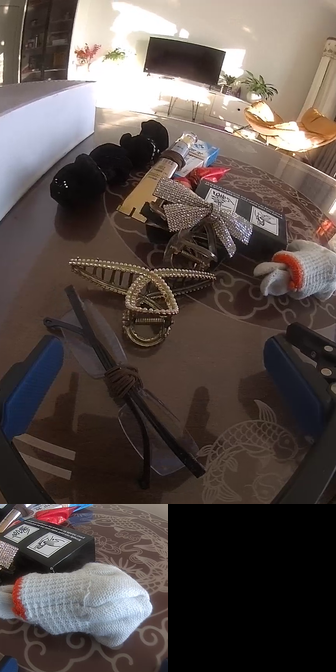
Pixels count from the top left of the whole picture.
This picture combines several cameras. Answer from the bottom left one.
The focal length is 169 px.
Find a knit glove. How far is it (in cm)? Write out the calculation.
Pixel: (74, 603)
Edge pixels: (63, 634), (78, 569)
Span in the image = sqrt((78 - 63)^2 + (634 - 569)^2) = 67 px
Actual span ≈ 4.4 cm
Depth = focal length * actual span / span in the image = 169 * 4.4 / 67 = 11.1 cm
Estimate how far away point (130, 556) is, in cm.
19.3
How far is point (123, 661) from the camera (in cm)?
12.1
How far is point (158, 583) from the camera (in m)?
0.169
